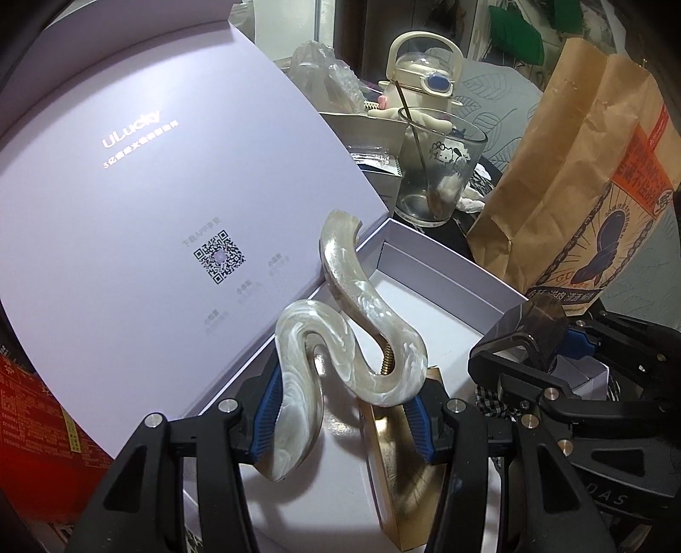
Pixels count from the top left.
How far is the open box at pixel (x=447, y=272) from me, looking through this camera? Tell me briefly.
The distance between the lens and the open box at pixel (x=447, y=272) is 175 millimetres.
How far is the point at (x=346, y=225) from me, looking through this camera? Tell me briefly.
The distance between the lens and the point at (x=346, y=225) is 128 millimetres.
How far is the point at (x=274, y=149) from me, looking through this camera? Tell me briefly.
The distance between the lens and the point at (x=274, y=149) is 128 millimetres.
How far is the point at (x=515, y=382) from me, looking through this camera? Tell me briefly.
The distance between the lens and the point at (x=515, y=382) is 90 millimetres.
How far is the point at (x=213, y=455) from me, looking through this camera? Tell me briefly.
The distance between the lens and the point at (x=213, y=455) is 54 millimetres.
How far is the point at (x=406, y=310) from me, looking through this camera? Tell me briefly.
The distance between the lens and the point at (x=406, y=310) is 199 millimetres.
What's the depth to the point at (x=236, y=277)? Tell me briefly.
Along the camera's viewing axis, the point at (x=236, y=277) is 114 millimetres out.
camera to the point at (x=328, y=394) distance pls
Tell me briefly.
Relative to the camera, the point at (x=328, y=394) sits at a depth of 159 millimetres.
